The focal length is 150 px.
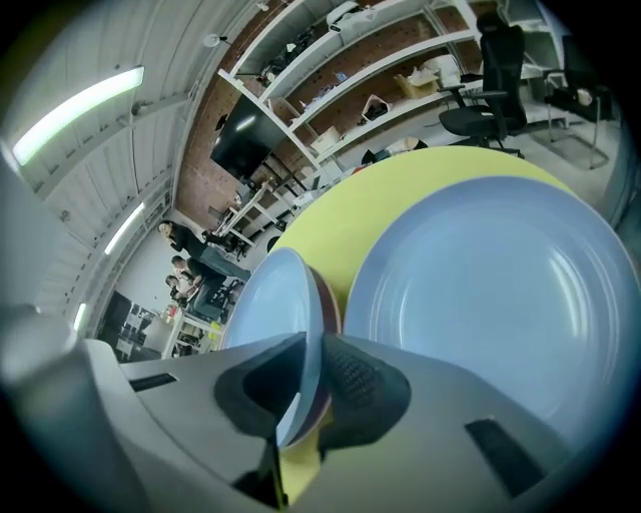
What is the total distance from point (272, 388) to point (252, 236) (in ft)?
13.607

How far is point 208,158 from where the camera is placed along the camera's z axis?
218.2cm

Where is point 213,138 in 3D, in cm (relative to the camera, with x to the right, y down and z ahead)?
(-173.2, -203.6, 184.7)

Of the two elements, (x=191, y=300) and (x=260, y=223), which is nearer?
(x=191, y=300)

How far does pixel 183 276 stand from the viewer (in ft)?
7.371

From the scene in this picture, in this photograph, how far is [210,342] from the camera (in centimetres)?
221.6

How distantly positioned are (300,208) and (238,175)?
1356 millimetres

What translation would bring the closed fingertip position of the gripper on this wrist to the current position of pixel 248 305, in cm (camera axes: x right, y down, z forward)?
(-10.0, 1.9, 11.6)

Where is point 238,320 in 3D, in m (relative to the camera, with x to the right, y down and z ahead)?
(-0.123, 0.096, 0.215)

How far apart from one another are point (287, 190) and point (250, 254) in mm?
1588

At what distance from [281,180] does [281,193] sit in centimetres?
61.8

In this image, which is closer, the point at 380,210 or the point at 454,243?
the point at 454,243

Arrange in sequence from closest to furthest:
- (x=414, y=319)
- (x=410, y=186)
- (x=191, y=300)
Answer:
(x=414, y=319) < (x=410, y=186) < (x=191, y=300)

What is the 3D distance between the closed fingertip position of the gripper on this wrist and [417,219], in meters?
0.141

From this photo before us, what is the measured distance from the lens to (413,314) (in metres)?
0.112

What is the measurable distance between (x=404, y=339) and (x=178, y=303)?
13.032ft

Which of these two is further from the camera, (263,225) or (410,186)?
(263,225)

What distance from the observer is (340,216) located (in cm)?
28.6

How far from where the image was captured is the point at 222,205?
3176mm

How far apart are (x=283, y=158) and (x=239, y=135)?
0.781m

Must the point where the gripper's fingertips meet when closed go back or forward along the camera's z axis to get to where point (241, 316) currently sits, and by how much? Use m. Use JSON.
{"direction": "forward", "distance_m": 0.111}

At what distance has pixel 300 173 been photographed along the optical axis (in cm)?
225.2

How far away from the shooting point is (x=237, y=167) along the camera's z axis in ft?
6.081

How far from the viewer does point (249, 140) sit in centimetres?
149.4

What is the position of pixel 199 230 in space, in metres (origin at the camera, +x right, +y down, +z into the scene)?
(-3.896, -0.956, 4.277)

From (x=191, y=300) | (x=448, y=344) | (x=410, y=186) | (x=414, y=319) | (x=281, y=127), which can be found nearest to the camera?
(x=448, y=344)

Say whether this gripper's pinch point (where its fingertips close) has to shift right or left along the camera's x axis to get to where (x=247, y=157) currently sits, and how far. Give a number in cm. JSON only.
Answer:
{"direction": "left", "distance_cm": 91.2}
